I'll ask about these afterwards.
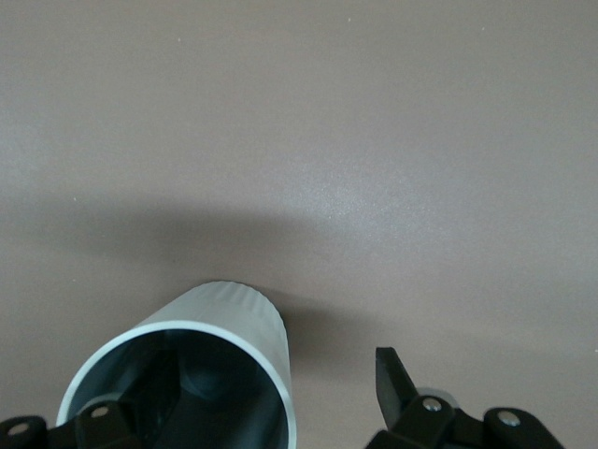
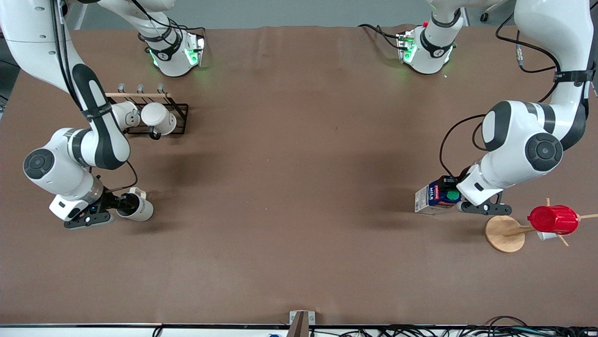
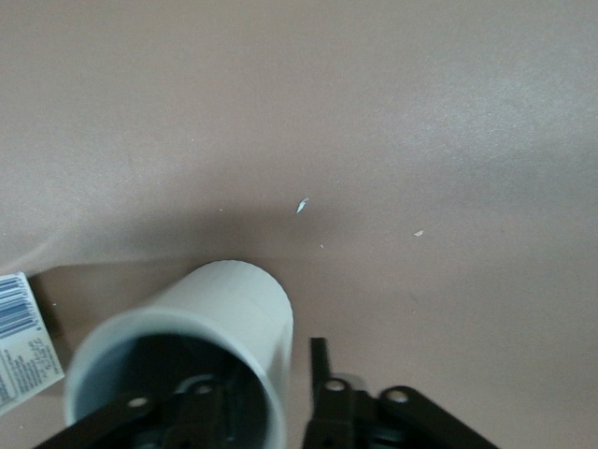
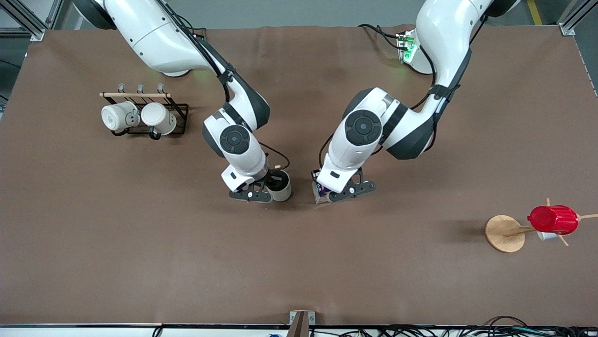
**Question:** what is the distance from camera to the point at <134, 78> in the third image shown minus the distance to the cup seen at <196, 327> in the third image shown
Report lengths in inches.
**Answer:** 2.7 inches

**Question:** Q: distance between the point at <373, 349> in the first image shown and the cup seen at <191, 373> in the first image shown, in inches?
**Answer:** 4.2 inches

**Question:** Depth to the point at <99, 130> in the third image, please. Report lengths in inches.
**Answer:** 8.3 inches

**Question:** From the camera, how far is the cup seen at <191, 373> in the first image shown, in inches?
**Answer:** 7.9 inches

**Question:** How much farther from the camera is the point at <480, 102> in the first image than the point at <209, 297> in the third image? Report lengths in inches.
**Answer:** 2.3 inches

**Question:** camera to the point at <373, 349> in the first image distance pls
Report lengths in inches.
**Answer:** 8.5 inches

